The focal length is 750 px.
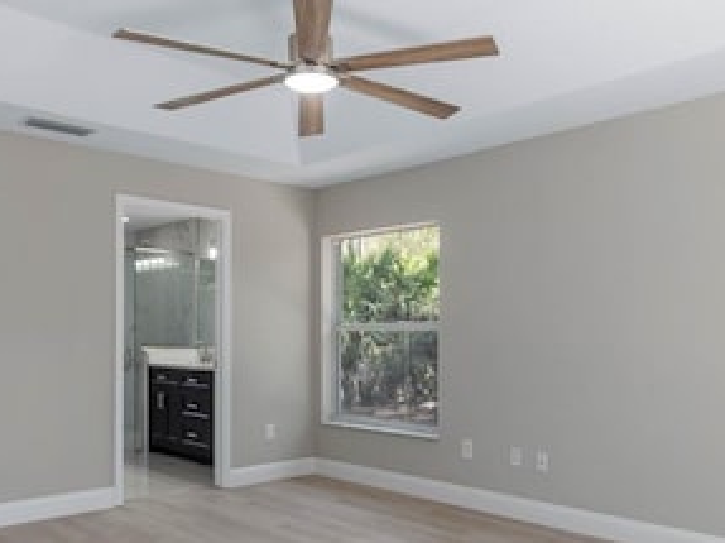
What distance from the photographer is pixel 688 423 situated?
12.2 ft

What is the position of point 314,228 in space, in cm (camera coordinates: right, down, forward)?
(-38, -32, 614)

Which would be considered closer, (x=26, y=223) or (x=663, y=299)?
(x=663, y=299)

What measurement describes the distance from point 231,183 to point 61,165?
122 centimetres

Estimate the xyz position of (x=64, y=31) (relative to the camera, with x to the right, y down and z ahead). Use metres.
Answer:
(-1.44, -1.14, 3.88)

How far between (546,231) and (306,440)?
2668mm

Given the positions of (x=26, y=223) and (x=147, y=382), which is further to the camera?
(x=147, y=382)

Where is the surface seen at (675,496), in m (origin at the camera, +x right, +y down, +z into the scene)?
(1.63, 1.17, 3.73)

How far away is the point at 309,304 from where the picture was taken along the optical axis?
6.08 meters

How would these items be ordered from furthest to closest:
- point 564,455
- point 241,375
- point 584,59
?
point 241,375 → point 564,455 → point 584,59

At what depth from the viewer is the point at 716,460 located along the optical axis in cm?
359

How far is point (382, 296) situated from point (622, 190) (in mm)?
2134

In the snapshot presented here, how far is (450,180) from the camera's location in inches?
201

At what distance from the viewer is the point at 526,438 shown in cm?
448

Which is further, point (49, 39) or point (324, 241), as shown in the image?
point (324, 241)

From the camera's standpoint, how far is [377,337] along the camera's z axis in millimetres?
5763

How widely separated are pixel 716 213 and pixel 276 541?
286cm

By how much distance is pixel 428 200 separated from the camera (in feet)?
17.2

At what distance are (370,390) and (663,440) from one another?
2500 millimetres

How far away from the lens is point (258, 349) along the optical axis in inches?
225

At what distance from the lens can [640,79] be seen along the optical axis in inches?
141

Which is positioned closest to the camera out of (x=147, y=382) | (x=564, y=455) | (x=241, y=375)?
(x=564, y=455)

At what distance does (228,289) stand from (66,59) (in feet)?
6.70
